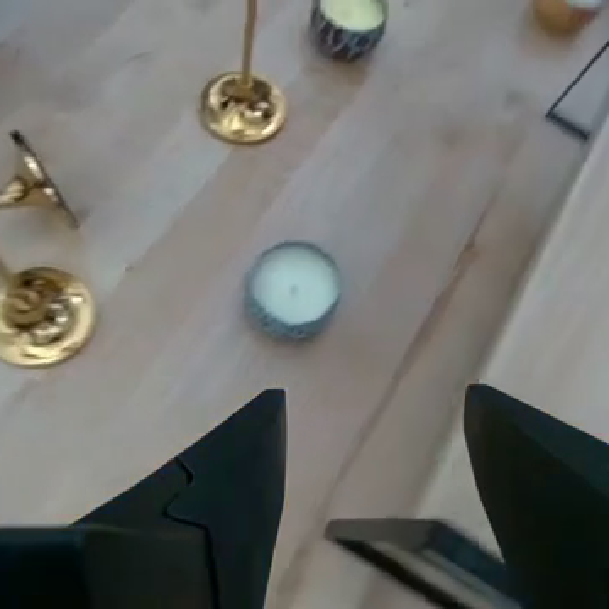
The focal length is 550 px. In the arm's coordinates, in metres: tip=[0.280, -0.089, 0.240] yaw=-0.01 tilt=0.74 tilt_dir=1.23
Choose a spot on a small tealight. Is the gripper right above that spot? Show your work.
Small tealight: pixel (291, 279)
Going straight down, the gripper lands at: (226, 473)
Error right in the picture ≈ 0.033 m
Error up in the picture ≈ 0.119 m
Picture right, in the arm's axes = (cos(yaw), sin(yaw)) = (cos(-0.01), sin(-0.01)) = (1.000, -0.010)
Picture up, in the arm's axes = (-sin(yaw), cos(yaw)) = (0.010, 1.000)
Move = error right × picture right + error up × picture up = 0.033 × (1.000, -0.010) + 0.119 × (0.010, 1.000) = (0.034, 0.119) m
New position = tip + move = (0.280, -0.089) + (0.034, 0.119) = (0.314, 0.030) m
Length of the move = √(0.034² + 0.119²) = 0.124 m
Lined up (within 0.02 m)? 0.124 ≥ 0.02, so no
